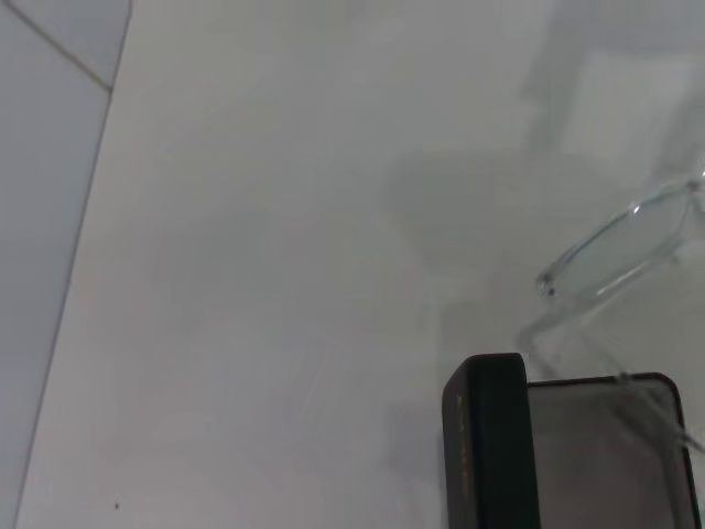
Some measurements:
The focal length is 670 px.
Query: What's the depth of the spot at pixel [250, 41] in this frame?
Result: 0.421 m
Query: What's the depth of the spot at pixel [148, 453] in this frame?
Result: 0.344 m
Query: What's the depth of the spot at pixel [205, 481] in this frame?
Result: 0.324 m
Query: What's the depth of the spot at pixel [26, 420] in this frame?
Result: 0.377 m
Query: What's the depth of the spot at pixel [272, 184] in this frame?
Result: 0.372 m
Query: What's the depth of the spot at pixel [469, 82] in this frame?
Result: 0.341 m
